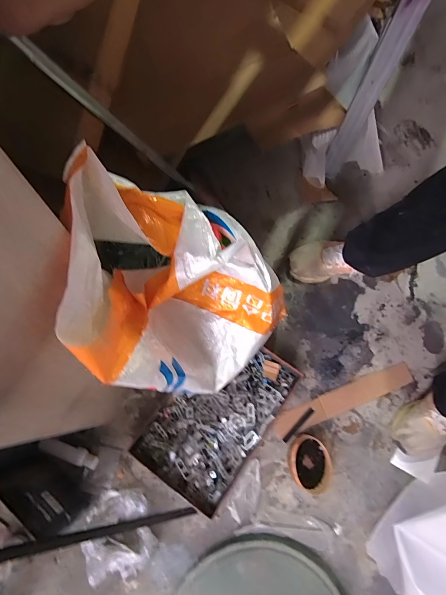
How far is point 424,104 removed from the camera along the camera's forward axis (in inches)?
46.70

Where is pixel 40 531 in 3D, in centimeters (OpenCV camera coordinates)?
(-31.8, 40.7, 60.7)

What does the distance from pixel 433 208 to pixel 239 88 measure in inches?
19.66

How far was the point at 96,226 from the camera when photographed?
1.731 feet

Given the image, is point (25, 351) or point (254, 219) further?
point (254, 219)

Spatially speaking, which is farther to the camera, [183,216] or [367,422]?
[367,422]

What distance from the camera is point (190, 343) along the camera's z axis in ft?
1.85

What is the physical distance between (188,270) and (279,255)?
0.60 m

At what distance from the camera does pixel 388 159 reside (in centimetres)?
113.9

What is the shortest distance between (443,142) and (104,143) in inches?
43.51

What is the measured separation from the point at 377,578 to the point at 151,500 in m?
0.55

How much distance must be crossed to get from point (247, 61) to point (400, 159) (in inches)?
23.56

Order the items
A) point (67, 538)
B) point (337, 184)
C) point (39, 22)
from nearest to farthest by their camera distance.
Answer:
1. point (39, 22)
2. point (67, 538)
3. point (337, 184)

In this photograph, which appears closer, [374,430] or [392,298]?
[374,430]

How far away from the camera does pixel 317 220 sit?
3.540 ft

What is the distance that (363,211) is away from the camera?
42.84 inches

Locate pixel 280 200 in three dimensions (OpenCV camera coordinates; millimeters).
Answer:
(174, -292, 1051)

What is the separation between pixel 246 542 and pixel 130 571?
10.29 inches

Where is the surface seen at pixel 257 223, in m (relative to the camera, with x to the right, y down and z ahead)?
(0.106, -0.224, 1.056)

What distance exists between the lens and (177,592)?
0.76 meters

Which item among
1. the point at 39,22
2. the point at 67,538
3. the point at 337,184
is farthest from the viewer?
the point at 337,184

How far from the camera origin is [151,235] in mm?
454

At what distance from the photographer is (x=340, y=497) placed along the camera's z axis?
85.4cm
